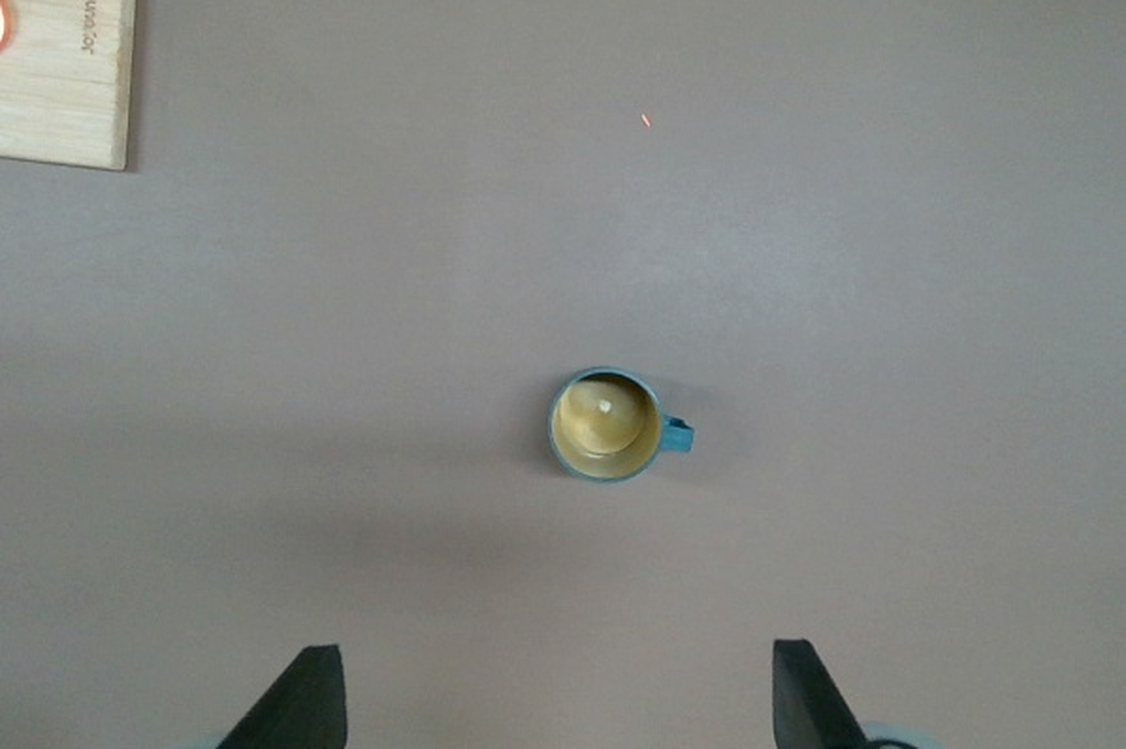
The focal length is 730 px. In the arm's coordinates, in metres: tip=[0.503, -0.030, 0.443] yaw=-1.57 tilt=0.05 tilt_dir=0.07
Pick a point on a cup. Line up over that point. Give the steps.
Cup: pixel (609, 424)
Spot straight below the gripper: (591, 427)
Gap right in the picture ≈ 0.015 m
Gap up in the picture ≈ 0.002 m
Picture right, in the arm's axes = (cos(yaw), sin(yaw)) = (cos(-1.57), sin(-1.57)) = (0.001, -1.000)
Picture up, in the arm's axes = (-sin(yaw), cos(yaw)) = (1.000, 0.001)
Move = gap right · picture right + gap up · picture up = 0.015 · (0.001, -1.000) + 0.002 · (1.000, 0.001) = (0.002, -0.015) m
Goal = tip + move = (0.503, -0.030) + (0.002, -0.015) = (0.505, -0.045) m
Distance to move = √(0.002² + (-0.015)²) = 0.015 m
Lined up before the move (within 0.02 m)? 0.015 < 0.02, so yes
